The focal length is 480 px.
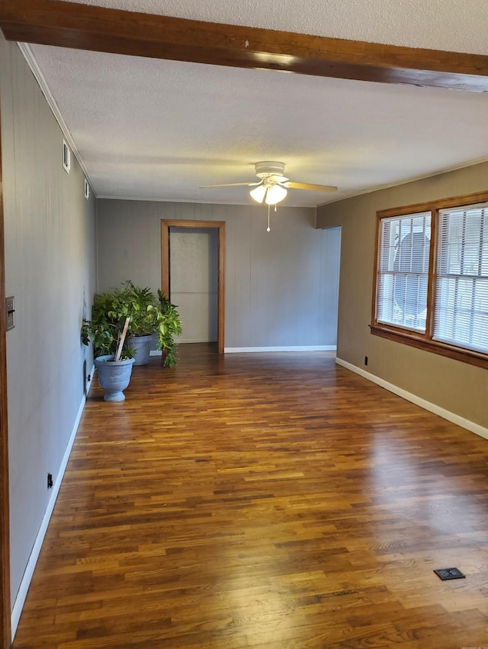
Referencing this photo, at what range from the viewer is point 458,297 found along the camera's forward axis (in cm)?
448

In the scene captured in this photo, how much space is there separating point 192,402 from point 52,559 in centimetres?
270

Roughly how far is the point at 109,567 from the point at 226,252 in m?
5.58

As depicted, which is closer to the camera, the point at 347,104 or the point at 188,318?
the point at 347,104

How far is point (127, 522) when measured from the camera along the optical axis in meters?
2.66

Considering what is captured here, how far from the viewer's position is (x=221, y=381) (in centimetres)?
583

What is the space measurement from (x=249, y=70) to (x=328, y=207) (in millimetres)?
5133

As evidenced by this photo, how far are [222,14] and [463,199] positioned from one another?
330 cm

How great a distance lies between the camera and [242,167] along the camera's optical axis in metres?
4.51

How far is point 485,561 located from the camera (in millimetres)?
2360

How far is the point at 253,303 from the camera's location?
24.8 feet

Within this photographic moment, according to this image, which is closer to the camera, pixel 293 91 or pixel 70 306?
pixel 293 91

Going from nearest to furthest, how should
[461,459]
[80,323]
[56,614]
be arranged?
[56,614]
[461,459]
[80,323]

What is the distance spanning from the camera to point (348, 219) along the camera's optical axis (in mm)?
6507

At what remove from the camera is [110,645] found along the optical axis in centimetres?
179

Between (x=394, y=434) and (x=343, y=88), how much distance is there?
2.85 m

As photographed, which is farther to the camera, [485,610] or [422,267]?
[422,267]

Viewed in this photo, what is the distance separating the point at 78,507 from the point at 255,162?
3.10 m

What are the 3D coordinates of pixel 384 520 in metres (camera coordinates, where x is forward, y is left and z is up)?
(2.72, -0.80, -1.12)

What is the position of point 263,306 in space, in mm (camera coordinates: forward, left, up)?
(7609, -313, 289)

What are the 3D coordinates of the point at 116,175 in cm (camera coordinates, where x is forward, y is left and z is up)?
(513, 137, 160)

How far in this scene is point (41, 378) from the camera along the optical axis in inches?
98.4

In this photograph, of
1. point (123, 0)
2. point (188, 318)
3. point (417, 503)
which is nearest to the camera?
point (123, 0)
